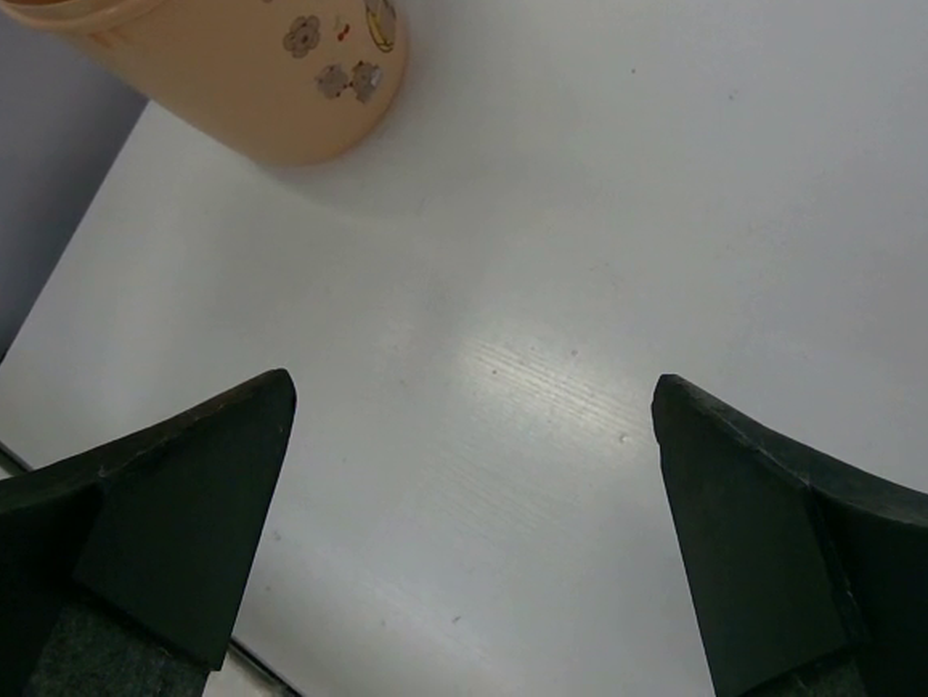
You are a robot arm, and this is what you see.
How far would my fingertips travel in a straight line to get to the bin at (x=240, y=39)?
36.6 centimeters.
